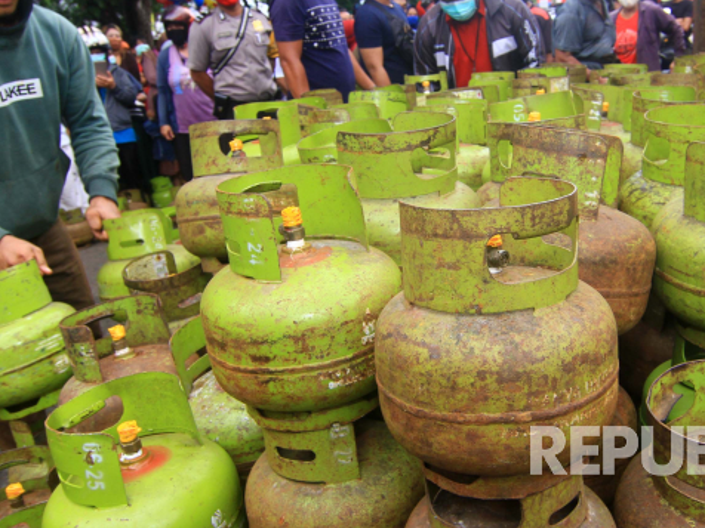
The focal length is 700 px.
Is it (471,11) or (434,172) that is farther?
(471,11)

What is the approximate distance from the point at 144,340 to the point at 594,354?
6.39 feet

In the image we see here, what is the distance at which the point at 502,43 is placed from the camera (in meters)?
5.41

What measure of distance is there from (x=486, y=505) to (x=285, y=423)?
0.56 meters

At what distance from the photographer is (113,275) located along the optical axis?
3.84 metres

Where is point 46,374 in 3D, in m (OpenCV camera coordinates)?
(-1.18, 0.43, 2.93)

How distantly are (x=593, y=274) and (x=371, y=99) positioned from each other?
109 inches

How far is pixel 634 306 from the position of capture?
6.56 feet

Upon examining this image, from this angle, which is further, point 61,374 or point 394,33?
point 394,33

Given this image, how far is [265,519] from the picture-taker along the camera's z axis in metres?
1.91

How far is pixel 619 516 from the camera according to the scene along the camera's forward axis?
1740 millimetres

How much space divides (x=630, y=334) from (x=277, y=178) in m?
1.50

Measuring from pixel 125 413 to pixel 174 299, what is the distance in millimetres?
1211

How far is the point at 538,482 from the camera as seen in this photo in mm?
1500

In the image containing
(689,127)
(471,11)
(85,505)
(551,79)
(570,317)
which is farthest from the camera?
(471,11)

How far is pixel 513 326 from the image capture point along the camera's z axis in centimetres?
139

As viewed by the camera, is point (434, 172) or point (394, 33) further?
point (394, 33)

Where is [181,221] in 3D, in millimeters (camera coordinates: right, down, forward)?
(-726, -188, 3154)

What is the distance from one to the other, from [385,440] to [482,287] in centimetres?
78

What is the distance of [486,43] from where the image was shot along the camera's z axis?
5447mm

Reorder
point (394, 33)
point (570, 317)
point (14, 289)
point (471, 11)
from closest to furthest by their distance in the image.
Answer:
point (570, 317)
point (14, 289)
point (471, 11)
point (394, 33)

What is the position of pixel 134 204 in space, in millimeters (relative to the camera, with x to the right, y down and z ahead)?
(-2678, -744, 9163)

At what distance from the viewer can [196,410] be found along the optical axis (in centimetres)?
251
